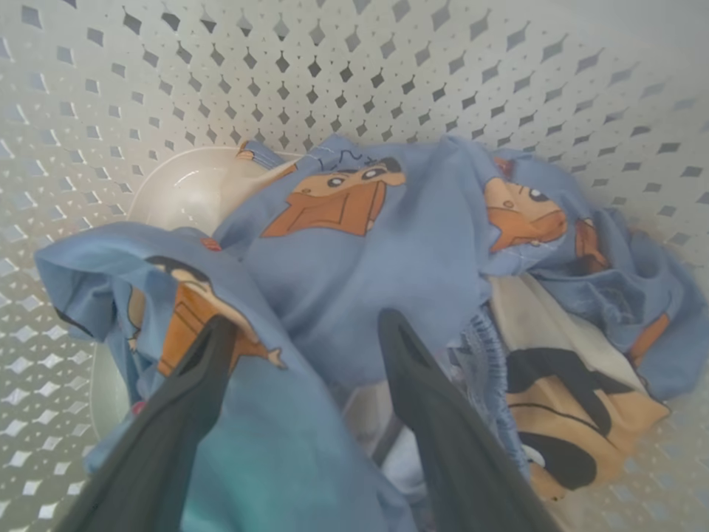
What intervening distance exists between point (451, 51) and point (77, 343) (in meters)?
0.19

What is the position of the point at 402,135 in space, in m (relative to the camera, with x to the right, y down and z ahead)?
(0.022, -0.060, 0.168)

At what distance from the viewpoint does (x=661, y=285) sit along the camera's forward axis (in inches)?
5.19

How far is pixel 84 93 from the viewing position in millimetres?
115

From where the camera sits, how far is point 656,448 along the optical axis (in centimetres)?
14.1

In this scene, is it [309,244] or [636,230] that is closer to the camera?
[309,244]

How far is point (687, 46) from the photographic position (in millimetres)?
102

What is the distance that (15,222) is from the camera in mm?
112

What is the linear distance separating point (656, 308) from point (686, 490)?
6.4 cm

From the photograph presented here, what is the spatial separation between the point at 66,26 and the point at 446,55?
0.398 ft

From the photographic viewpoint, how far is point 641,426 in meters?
0.13

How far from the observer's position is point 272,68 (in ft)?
0.43

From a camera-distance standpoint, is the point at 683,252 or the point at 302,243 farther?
the point at 683,252

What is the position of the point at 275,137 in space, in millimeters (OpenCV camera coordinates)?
(-37, -61, 168)

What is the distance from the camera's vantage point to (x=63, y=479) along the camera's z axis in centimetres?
13.2

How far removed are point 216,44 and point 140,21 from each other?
0.082ft

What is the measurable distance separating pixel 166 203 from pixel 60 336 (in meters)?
0.07

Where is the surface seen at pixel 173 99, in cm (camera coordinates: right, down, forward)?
(-7.4, -6.8, 13.8)

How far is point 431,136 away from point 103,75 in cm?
13.5

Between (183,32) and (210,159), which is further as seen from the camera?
(210,159)

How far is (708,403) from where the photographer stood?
0.424 feet
